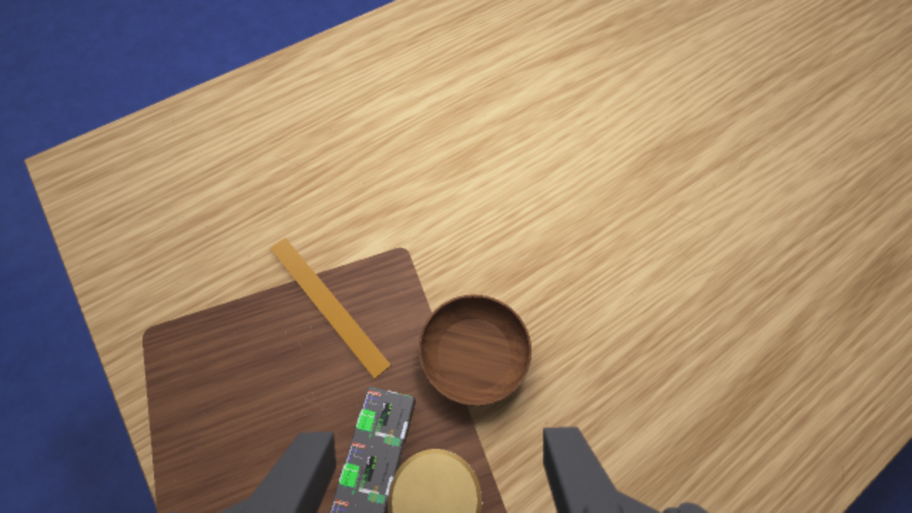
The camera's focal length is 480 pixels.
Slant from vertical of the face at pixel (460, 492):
90 degrees
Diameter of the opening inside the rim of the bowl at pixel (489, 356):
11.5 centimetres
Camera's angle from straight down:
27 degrees
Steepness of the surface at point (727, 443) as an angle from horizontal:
0 degrees
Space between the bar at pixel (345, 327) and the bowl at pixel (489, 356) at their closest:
3.8 centimetres
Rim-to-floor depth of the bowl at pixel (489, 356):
2.5 centimetres
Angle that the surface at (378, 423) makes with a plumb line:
90 degrees
